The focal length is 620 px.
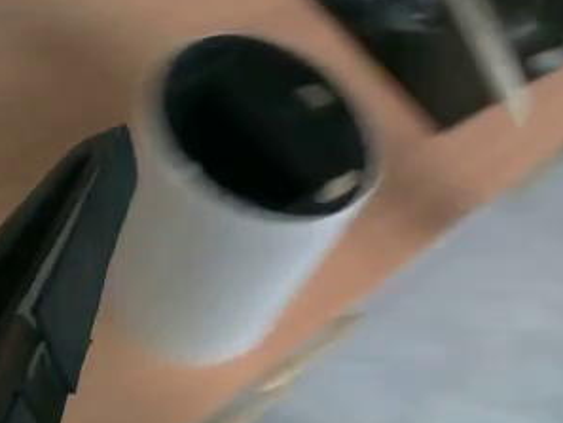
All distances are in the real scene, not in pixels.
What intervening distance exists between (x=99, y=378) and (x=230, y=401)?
0.314ft

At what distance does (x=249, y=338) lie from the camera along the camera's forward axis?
451 mm

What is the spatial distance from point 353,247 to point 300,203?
26.5cm

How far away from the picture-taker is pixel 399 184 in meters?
0.656

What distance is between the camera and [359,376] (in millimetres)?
1313

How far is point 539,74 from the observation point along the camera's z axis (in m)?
0.918

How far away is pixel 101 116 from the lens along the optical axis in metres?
0.546

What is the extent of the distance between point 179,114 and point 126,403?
0.704 feet

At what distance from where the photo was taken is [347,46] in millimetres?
749

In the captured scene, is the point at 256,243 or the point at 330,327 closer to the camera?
the point at 256,243

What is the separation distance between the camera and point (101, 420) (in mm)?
417

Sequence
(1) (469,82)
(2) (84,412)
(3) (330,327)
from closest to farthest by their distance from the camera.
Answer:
(2) (84,412) < (3) (330,327) < (1) (469,82)

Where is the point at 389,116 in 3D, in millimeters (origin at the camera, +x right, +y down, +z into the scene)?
(127, -112, 709)

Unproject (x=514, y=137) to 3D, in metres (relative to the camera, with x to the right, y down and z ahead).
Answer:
(0.316, -0.100, 0.804)

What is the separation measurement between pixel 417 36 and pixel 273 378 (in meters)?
0.547

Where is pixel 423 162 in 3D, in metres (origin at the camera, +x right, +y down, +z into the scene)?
(0.164, -0.057, 0.695)

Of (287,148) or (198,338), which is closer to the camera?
(287,148)

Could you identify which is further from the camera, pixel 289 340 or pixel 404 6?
pixel 404 6

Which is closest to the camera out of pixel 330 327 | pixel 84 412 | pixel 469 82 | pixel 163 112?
pixel 163 112

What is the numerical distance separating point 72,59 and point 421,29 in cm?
49.3

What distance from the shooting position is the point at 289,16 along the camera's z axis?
73.3 centimetres

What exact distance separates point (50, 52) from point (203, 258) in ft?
1.072

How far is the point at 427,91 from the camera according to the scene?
2.524 ft
